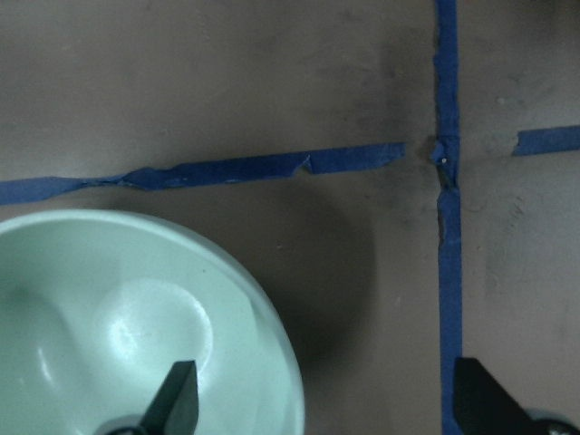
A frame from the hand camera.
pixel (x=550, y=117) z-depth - 16.9 cm
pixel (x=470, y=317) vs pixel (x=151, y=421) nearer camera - pixel (x=151, y=421)
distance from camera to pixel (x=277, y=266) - 18.3 cm
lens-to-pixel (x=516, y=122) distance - 17.0 cm
